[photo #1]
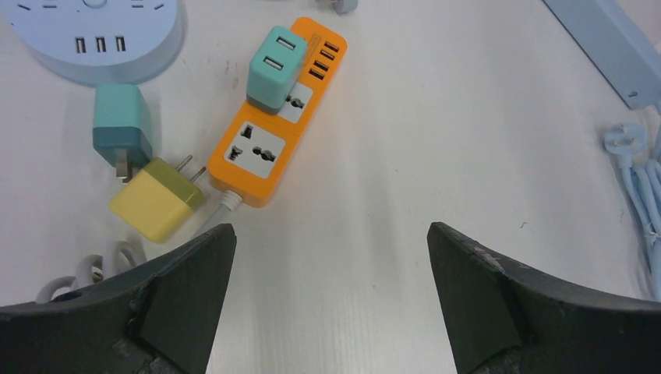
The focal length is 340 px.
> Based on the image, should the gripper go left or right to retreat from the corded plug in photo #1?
Left.
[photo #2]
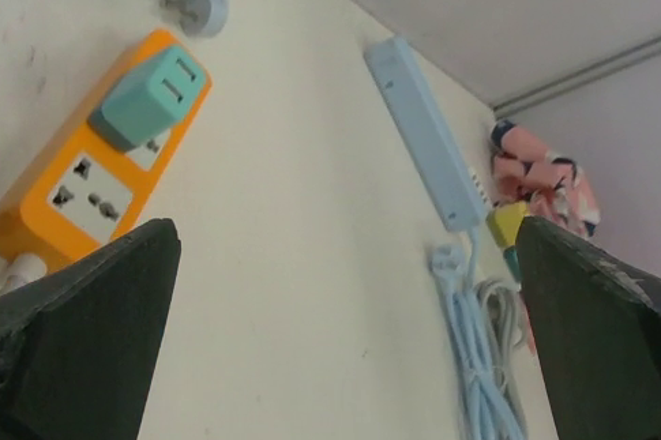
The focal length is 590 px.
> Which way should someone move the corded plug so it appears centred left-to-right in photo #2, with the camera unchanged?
Right.
